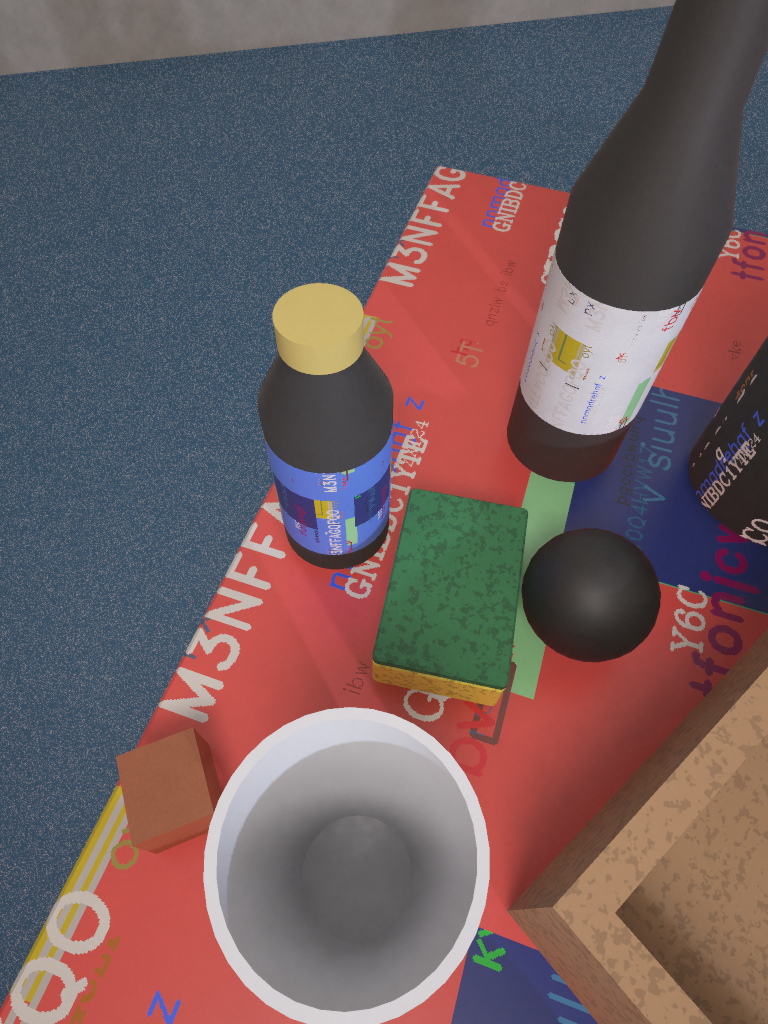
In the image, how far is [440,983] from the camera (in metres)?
0.146

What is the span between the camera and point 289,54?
6.539 ft

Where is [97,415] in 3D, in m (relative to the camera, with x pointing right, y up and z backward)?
(-0.542, 0.183, -1.259)

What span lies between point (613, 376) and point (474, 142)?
174.6 cm

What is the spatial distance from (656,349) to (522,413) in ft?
0.250

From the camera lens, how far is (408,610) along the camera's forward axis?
278 millimetres

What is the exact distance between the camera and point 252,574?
320mm

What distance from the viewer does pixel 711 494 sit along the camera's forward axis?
1.077ft

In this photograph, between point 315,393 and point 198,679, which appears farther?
point 198,679

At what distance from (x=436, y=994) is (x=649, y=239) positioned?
0.899 feet

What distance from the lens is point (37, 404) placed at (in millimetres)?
1271

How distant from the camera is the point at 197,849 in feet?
0.845

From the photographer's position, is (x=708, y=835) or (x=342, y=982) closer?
(x=342, y=982)

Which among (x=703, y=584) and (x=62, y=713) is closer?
(x=703, y=584)

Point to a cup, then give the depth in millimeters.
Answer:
[346, 867], 252 millimeters

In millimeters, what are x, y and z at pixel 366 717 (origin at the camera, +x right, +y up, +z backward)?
(-5, -54, -176)

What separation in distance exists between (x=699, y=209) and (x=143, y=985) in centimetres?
32.9

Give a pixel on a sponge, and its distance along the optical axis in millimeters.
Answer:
(452,598), 281 millimeters

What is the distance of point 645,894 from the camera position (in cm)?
24.9
